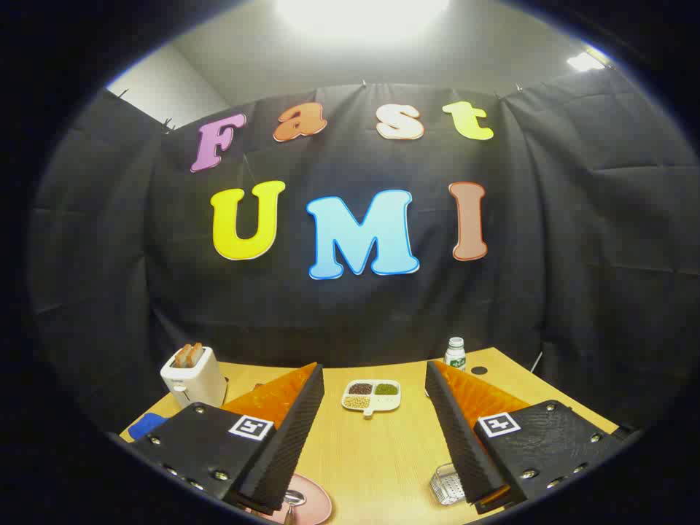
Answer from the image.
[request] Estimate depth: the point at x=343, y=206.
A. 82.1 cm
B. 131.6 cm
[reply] A.
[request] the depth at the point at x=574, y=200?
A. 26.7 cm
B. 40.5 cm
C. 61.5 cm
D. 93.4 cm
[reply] C.
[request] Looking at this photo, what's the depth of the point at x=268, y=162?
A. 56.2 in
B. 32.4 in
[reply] B.
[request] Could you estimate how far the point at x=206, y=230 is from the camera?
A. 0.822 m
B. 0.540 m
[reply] A.
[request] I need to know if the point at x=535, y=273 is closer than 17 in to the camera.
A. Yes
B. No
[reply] B.
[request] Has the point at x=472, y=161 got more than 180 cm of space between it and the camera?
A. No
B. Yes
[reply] A.
